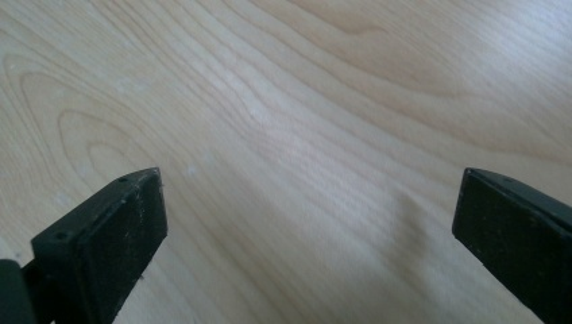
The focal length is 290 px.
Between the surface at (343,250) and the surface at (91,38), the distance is 15.1 centimeters.
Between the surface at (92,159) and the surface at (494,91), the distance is 17.4 centimeters.
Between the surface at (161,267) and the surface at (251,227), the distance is 3.6 centimeters.
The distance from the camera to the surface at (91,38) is 14.1 centimeters.
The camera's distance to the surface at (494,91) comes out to 12.7 centimeters.
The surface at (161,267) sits 10.8 centimeters from the camera.
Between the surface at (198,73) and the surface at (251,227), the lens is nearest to the surface at (251,227).
